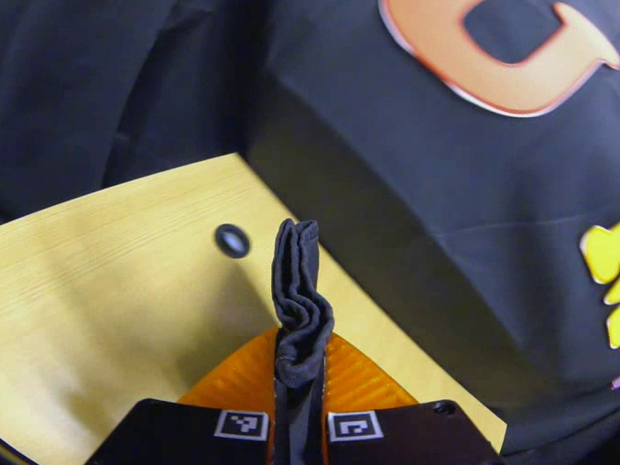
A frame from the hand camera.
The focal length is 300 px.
Question: Estimate, in the real 3D scene, the distance from the spot at pixel (190, 288) to the spot at pixel (447, 229).
Answer: ~31.5 cm.

Question: the spot at pixel (65, 288) vs the spot at pixel (190, 288), which is further away
Answer: The spot at pixel (190, 288).

Question: does the spot at pixel (480, 155) exceed 50 cm in distance from the camera
Answer: No.

Question: Give the depth of the spot at pixel (357, 76) relative to the camera.
Answer: ~30.8 cm.

